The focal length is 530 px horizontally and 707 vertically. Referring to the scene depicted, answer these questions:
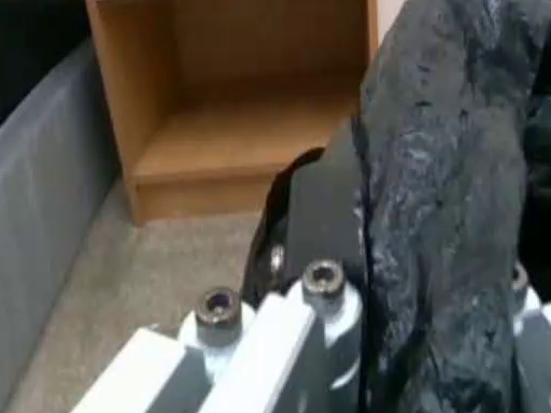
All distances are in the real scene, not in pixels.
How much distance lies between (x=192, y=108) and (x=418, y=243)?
3.053 feet

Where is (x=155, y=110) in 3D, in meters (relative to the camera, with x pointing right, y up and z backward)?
(-0.208, 0.128, -0.947)

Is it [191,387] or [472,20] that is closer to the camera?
[191,387]

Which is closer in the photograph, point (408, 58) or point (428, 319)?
point (428, 319)

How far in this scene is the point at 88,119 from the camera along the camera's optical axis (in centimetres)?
88.5

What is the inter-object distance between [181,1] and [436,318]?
1028 millimetres

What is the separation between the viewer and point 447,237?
3.82 inches

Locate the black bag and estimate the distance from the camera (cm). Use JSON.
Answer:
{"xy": [451, 226], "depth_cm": 9.8}

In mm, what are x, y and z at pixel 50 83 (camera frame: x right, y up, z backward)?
(-335, 140, -820)

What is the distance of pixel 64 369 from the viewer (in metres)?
0.678

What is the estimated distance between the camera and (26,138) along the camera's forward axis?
0.711 metres

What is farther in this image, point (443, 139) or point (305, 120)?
point (305, 120)

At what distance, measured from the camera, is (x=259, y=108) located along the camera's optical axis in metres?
0.959

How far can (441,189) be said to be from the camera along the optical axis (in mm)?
101

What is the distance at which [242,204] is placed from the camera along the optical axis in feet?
2.800

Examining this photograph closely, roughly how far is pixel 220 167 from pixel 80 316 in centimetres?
25.1

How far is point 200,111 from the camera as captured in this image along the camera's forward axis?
0.987 m

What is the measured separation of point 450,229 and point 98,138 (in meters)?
0.885
